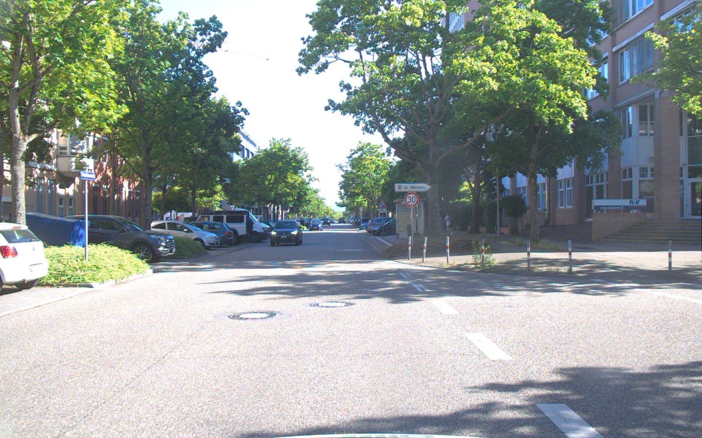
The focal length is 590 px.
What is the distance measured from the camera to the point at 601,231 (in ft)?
101

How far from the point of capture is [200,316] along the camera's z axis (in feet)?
30.1

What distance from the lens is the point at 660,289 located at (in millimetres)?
12048

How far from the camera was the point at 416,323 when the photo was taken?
27.6ft

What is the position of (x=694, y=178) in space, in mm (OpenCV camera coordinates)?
(19675, -2072, 34412)

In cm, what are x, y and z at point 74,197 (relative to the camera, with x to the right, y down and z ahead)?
(-1925, -118, 4025)

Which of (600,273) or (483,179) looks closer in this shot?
(600,273)

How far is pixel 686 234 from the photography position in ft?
88.4

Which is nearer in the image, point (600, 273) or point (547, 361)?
point (547, 361)

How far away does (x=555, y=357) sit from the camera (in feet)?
20.6

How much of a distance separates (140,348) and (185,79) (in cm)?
1709

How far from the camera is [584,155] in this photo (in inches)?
1009

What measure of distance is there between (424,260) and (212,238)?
14321mm

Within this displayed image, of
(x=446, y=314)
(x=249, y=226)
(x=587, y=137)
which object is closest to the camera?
(x=446, y=314)

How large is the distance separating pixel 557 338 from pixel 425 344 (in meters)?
1.67

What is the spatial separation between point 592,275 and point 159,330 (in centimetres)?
1151

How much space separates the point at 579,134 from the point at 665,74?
9.13 metres

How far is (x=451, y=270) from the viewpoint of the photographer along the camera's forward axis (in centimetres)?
1746

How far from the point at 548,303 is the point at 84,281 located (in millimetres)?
10429

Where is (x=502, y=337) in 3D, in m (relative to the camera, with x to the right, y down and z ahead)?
(1.81, 1.45, 7.35)

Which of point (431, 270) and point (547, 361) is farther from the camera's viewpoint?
point (431, 270)

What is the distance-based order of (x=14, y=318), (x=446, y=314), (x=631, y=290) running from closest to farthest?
1. (x=446, y=314)
2. (x=14, y=318)
3. (x=631, y=290)

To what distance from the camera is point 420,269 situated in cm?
1749
